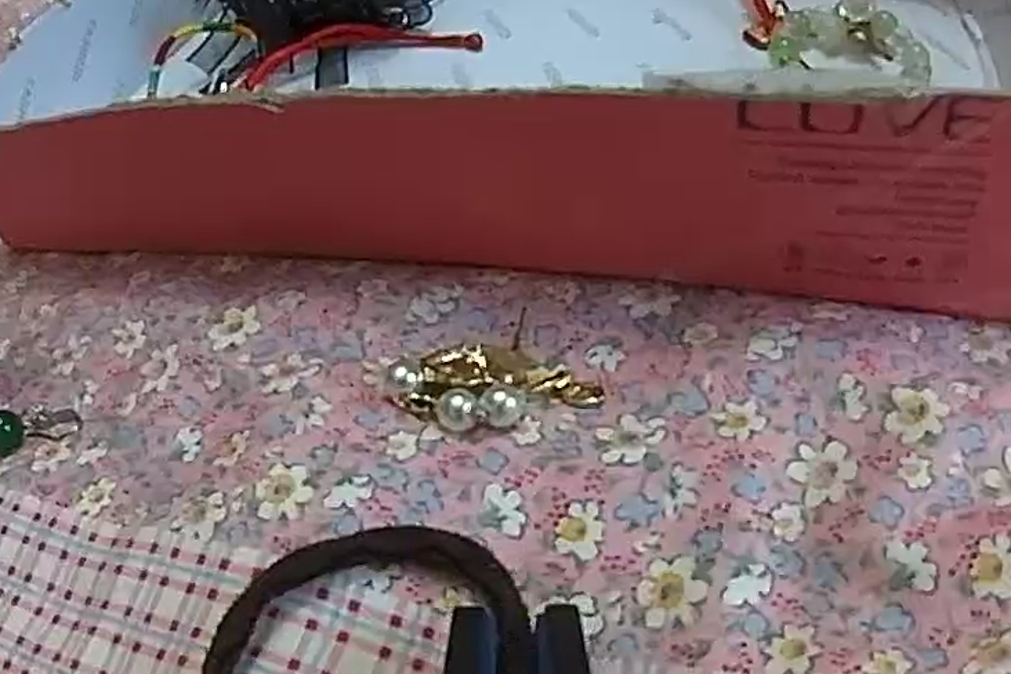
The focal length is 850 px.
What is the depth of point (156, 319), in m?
0.184
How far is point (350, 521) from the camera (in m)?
0.140
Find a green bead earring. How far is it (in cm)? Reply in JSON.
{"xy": [8, 434], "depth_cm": 17.0}
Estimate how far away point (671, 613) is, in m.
0.121
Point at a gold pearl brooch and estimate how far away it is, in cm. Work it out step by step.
Pixel: (492, 386)
Opposite edges: (395, 394), (578, 379)
Apparent span = √((578 − 395)² + (394 − 379)²) = 184 px
Real span ≈ 3.4 cm
Distance from the camera = focal length × real span / apparent span = 850 × 3.4 / 184 = 15.7 cm
